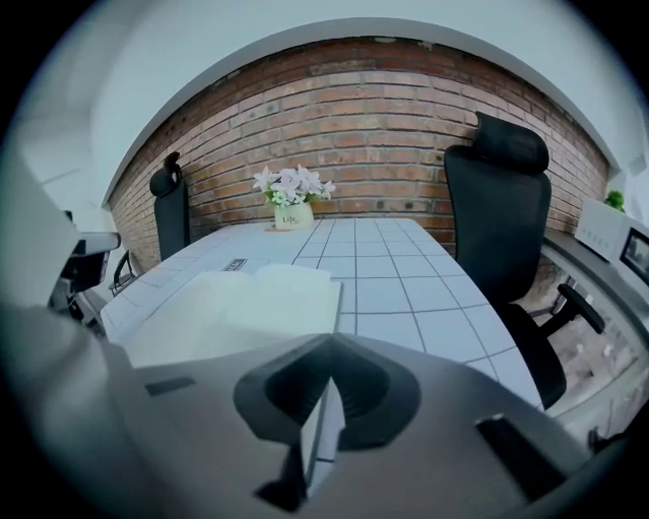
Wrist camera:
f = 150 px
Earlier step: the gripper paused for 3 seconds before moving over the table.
> Length of the straight line joining the spot at (277, 182) and the notebook seen at (244, 304)? [m] Answer in a sentence.
distance from the spot at (277, 182) to the notebook seen at (244, 304) is roughly 0.328 m
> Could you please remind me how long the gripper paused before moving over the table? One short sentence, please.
The gripper paused for 3 seconds.
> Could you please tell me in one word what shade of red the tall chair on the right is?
Black
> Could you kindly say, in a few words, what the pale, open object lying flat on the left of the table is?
An open book or notebook
> Find the distance between the notebook seen at (244, 304) and the camera. [m] Answer in a sentence.
The notebook seen at (244, 304) lies at roughly 0.190 m from the camera.
> From the camera, how far is the spot at (357, 117)? [m] Answer in a sentence.
From where the picture was taken, the spot at (357, 117) is about 0.399 m away.
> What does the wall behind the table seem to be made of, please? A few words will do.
Reddish-brown bricks
